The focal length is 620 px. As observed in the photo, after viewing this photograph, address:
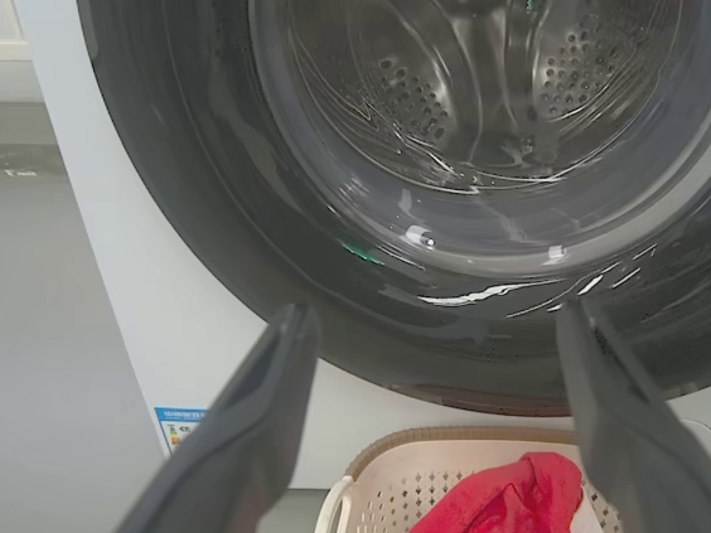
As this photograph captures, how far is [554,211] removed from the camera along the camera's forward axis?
0.447m

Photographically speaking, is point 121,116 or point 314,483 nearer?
point 121,116

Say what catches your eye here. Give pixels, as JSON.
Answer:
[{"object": "door", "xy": [512, 33]}]

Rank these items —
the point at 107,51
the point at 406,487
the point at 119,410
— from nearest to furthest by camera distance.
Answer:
the point at 107,51
the point at 406,487
the point at 119,410

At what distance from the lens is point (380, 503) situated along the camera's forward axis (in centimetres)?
54.6

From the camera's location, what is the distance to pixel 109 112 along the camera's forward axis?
0.411m

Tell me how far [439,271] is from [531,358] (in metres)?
0.093

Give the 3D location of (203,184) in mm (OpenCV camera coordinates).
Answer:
(-102, -56, 429)

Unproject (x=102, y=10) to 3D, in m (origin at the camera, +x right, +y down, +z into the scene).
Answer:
(-0.148, -0.150, 0.367)

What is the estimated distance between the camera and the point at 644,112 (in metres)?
0.401

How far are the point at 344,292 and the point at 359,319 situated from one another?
2.4cm

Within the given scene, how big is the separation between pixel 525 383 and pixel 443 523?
114 millimetres

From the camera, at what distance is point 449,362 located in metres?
0.458

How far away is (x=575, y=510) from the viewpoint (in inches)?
16.57

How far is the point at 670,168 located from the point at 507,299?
0.147 m

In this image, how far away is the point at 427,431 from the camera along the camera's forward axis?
543 mm

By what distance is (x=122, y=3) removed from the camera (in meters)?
0.362

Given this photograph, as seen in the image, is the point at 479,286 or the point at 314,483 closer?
the point at 479,286
